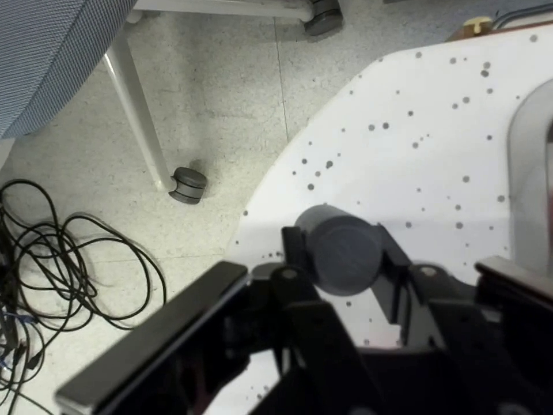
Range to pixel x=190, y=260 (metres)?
Close to 0.86 metres.

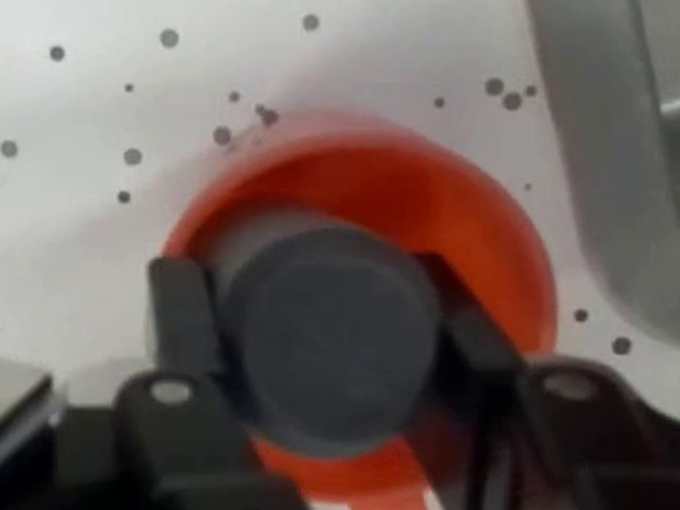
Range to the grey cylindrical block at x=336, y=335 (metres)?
Close to 0.15 metres.

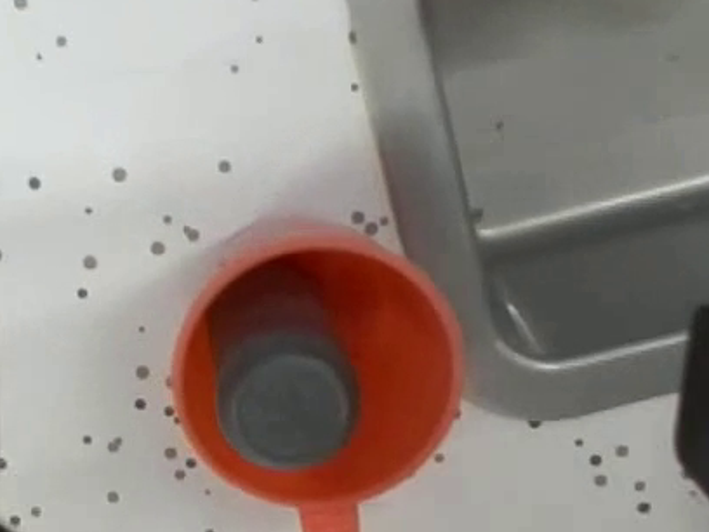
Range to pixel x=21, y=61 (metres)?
Close to 0.26 metres.

